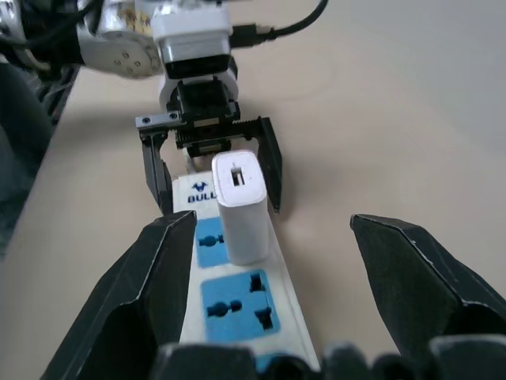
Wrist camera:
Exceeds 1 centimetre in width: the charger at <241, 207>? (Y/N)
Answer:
Y
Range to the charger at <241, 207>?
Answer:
13.7 centimetres
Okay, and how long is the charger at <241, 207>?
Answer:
5.8 centimetres
